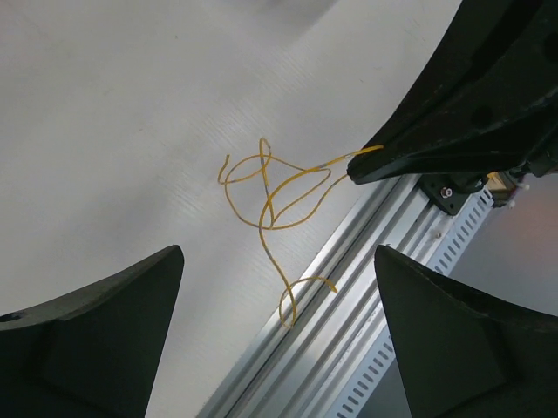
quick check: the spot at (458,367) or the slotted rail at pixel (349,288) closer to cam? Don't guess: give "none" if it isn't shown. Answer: The spot at (458,367).
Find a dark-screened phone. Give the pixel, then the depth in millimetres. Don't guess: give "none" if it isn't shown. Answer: none
